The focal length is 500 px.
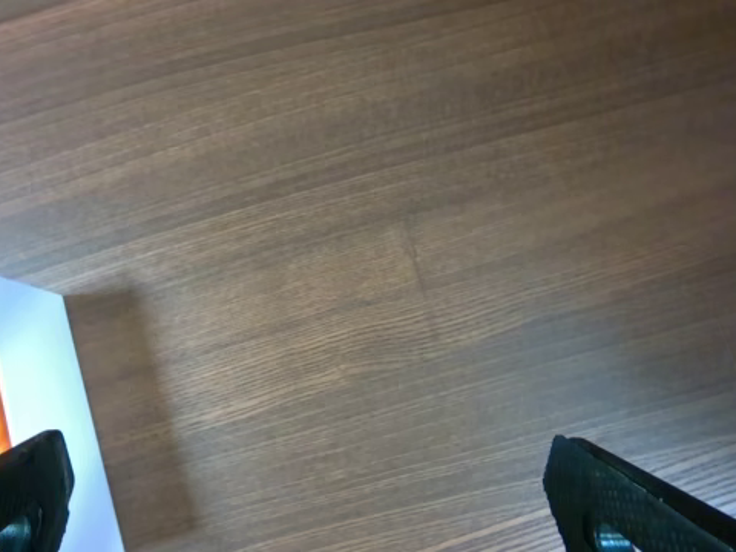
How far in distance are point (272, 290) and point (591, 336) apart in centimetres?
23.4

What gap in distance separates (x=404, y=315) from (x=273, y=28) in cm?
26.7

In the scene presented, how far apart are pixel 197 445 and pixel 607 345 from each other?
0.301 m

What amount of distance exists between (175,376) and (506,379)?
238 millimetres

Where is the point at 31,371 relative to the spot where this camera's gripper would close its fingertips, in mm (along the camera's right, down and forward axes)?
(-196, 24, 189)

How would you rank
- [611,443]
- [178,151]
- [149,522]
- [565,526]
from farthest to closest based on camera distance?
[178,151] > [611,443] > [149,522] > [565,526]

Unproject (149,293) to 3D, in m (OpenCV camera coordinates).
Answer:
(-0.165, 0.013, 0.362)

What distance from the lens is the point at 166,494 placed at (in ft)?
1.091

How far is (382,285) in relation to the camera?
1.224 feet

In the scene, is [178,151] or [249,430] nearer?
[249,430]

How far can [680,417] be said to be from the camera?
1.197ft

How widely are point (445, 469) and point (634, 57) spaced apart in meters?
0.362

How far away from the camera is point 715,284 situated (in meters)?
0.387

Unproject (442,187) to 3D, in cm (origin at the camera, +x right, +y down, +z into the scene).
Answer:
(5.7, -6.8, 39.3)

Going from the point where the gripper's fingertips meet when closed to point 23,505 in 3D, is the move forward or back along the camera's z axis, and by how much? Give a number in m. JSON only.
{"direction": "back", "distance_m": 0.020}

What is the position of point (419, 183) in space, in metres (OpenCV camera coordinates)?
(0.039, -0.072, 0.393)

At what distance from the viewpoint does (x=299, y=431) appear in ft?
1.138

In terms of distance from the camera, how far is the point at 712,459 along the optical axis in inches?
14.17

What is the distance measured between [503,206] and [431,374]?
140 millimetres

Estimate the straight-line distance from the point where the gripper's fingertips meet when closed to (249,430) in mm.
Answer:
272

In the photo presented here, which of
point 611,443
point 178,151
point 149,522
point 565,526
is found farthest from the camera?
point 178,151

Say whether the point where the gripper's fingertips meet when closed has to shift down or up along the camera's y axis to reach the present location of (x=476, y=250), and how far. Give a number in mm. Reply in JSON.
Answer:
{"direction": "up", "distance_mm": 53}

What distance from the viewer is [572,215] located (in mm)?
393

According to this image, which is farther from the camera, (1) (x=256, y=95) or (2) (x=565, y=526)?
(1) (x=256, y=95)

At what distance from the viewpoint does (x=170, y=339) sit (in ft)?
1.166

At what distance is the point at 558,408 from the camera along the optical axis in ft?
1.185

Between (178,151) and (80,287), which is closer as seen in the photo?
(80,287)
